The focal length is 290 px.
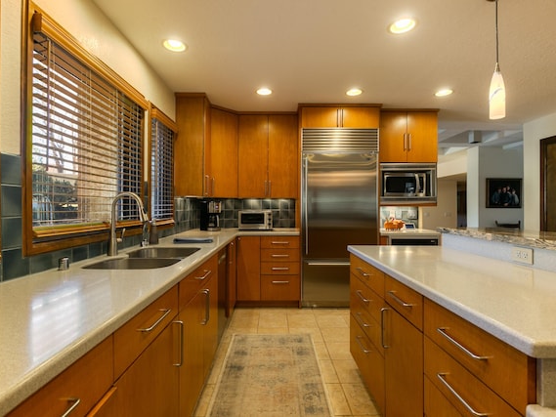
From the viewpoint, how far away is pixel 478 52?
229 centimetres

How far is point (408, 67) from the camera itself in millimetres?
2536

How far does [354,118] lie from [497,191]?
4.92 metres

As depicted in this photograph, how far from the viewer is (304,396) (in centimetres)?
183

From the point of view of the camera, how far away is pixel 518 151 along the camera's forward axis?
6.36 metres

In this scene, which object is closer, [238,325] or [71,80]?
[71,80]

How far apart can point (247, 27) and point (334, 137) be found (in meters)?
1.71

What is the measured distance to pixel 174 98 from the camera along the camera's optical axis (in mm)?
3117

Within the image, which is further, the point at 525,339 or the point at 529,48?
the point at 529,48

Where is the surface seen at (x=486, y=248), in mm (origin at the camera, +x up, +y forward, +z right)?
(-230, 1692, 1195)

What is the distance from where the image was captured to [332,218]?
11.0ft

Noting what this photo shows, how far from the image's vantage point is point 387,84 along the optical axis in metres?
2.88

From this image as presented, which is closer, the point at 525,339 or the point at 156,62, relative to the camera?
the point at 525,339

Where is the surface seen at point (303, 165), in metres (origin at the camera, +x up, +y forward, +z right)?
(0.50, 3.38, 0.29)

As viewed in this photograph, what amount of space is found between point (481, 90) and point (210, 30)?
8.96 feet

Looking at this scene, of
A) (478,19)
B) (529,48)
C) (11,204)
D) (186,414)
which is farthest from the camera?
(529,48)

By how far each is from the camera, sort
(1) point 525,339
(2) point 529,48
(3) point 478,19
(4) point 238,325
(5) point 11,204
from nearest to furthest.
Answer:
1. (1) point 525,339
2. (5) point 11,204
3. (3) point 478,19
4. (2) point 529,48
5. (4) point 238,325

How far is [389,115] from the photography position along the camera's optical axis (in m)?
3.63

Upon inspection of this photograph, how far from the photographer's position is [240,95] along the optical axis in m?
3.17

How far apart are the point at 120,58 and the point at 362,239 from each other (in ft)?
9.29

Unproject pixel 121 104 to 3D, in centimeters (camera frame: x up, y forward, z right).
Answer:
(73, 202, -109)

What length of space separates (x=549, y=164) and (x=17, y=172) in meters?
5.46

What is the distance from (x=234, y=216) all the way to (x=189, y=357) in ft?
8.77
